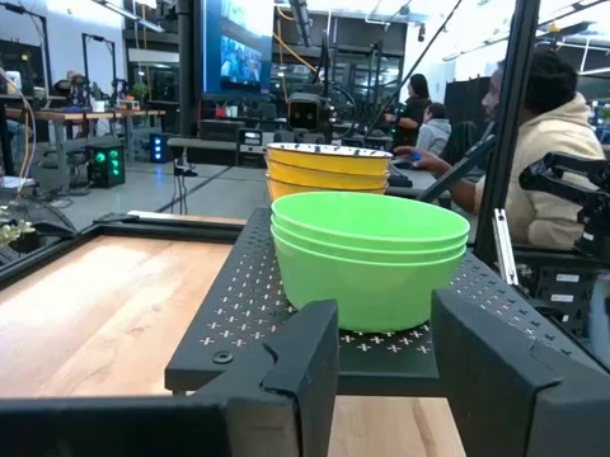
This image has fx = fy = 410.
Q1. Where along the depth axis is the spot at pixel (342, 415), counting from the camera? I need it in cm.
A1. Looks like 36.8 cm.

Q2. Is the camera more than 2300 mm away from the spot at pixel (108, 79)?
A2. yes

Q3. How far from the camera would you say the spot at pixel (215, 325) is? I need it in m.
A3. Maybe 0.232 m.

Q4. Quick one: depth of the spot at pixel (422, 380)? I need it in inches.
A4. Depth: 7.6 in.

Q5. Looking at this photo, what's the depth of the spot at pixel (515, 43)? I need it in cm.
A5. The camera is 68.8 cm from the spot at pixel (515, 43).

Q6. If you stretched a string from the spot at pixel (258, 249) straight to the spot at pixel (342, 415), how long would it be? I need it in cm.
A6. Around 16.9 cm.

